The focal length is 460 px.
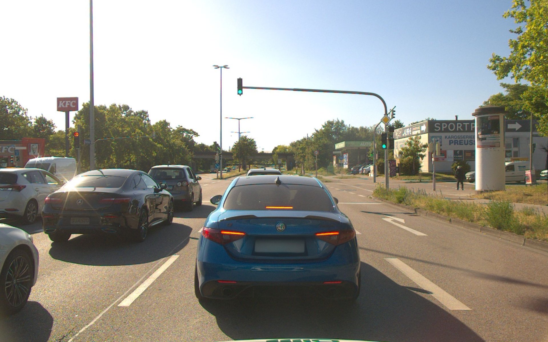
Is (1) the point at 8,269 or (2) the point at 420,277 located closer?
(1) the point at 8,269

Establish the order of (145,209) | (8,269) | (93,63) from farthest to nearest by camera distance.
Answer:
1. (93,63)
2. (145,209)
3. (8,269)

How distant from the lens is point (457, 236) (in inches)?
426

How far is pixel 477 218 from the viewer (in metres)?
12.9

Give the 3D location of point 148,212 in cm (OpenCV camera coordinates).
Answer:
(-277, 90, 981)

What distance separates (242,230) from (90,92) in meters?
23.4

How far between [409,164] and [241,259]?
52455 mm

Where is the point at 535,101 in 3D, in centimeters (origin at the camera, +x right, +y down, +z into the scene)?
(980, -244, 1755)

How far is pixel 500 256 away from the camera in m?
8.38

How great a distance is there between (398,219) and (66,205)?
9744 millimetres

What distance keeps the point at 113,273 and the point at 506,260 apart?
6517mm

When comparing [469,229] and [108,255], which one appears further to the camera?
[469,229]

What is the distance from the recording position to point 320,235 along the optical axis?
4627mm

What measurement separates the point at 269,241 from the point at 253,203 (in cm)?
41

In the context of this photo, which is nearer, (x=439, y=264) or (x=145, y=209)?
(x=439, y=264)

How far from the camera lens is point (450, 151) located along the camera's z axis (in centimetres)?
5567

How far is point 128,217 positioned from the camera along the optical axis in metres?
8.67

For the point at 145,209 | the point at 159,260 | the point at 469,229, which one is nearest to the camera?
the point at 159,260

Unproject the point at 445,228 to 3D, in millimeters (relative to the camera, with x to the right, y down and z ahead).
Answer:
(4483, 1557, 12399)

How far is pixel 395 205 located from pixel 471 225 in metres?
7.31

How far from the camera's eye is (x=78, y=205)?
27.8 feet

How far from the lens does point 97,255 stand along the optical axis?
807 cm

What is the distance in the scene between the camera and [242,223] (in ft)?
14.9
